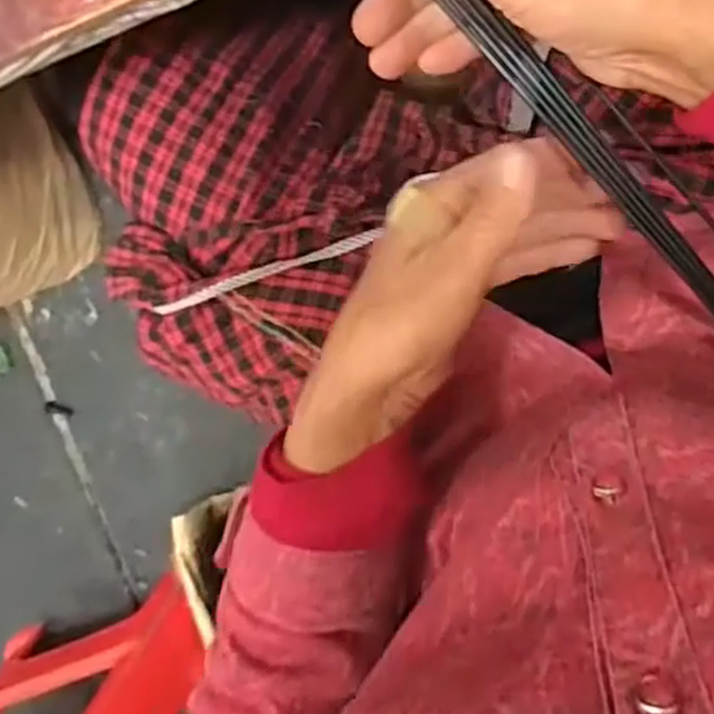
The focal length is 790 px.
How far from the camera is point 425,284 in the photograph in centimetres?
31.5

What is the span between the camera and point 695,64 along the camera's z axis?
0.244 metres

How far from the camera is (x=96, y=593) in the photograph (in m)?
1.499

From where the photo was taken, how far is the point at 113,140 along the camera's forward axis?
50.6 centimetres

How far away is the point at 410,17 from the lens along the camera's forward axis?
30.2 centimetres

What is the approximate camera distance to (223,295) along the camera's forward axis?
0.490 meters

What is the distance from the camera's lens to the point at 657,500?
28.2cm

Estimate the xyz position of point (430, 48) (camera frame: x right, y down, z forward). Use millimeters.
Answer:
(31, -130, 306)

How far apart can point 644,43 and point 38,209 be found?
1011 millimetres

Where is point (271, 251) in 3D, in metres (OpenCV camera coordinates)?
(-0.052, -0.073, 0.499)

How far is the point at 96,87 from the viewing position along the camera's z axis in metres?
0.496

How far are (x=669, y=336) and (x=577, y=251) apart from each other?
6.9cm

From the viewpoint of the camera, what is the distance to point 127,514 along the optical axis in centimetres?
140.9

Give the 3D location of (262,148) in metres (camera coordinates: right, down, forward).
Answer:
(-0.060, -0.141, 0.502)

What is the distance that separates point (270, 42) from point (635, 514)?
0.432 meters

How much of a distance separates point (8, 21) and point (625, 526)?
1.079 ft
